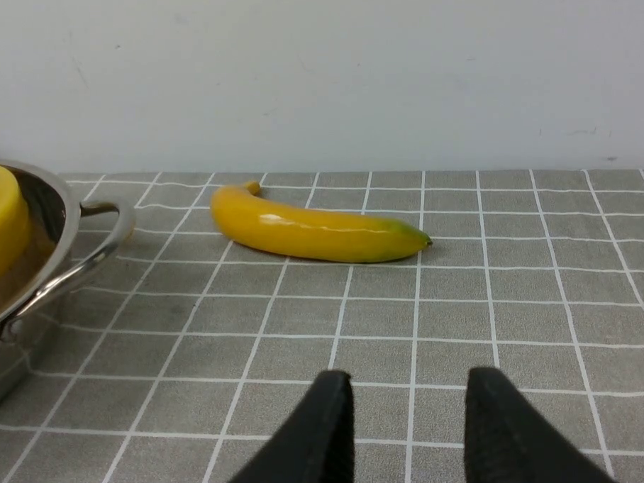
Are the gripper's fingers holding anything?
No, there is nothing between the gripper's fingers.

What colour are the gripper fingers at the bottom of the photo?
Black

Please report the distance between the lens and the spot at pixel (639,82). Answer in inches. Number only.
20.4

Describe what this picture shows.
A yellow, banana-shaped item lies on a grey surface with a grid of white lines, with part of a metal pot holding something yellow at the left and two dark gripper fingers at the bottom.

